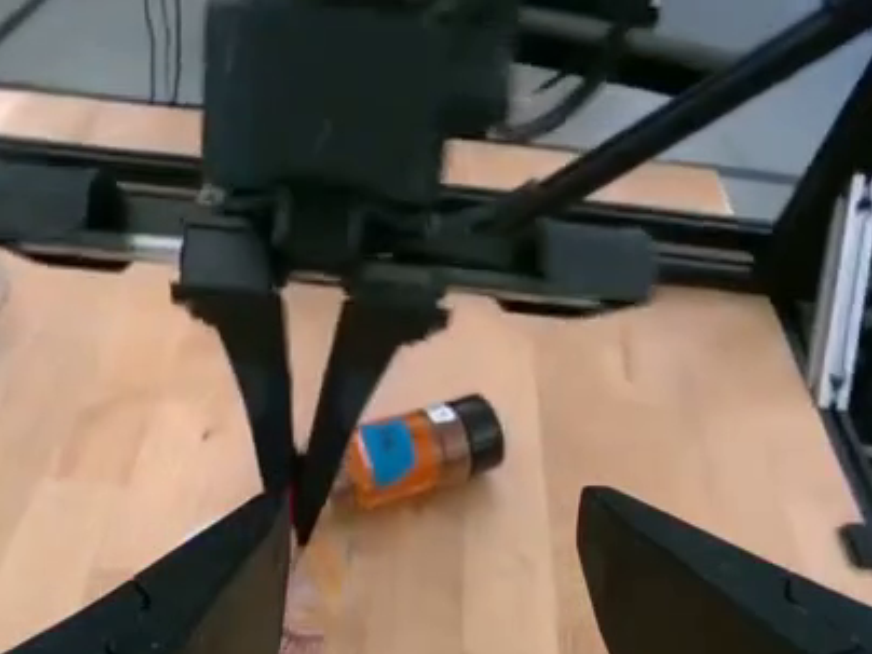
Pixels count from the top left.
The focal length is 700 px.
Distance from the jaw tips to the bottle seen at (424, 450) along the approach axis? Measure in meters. roughly 0.233 m
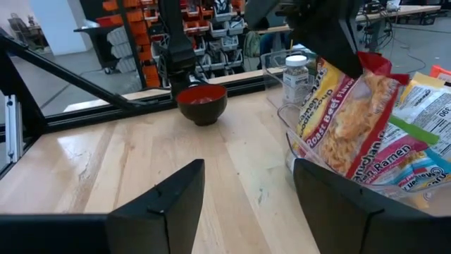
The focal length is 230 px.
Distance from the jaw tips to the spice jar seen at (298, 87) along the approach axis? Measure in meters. roughly 0.396 m
